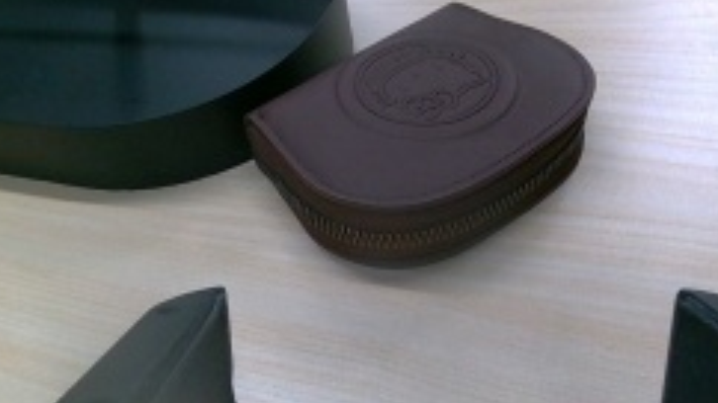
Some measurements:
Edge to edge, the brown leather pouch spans 11 cm.
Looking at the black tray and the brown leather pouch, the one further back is the black tray.
